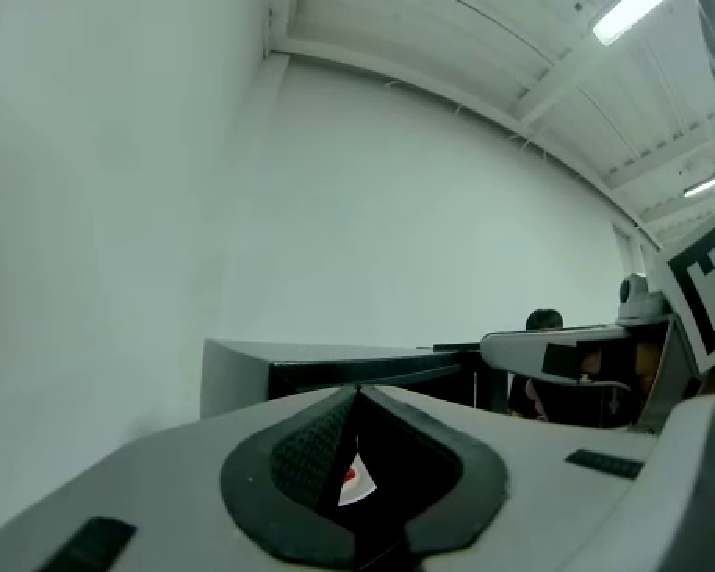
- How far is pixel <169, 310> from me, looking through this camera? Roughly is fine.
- around 62 centimetres
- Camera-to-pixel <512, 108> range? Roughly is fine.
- around 137 centimetres
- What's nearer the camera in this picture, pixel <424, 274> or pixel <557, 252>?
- pixel <424, 274>
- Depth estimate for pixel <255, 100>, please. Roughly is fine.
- around 95 centimetres
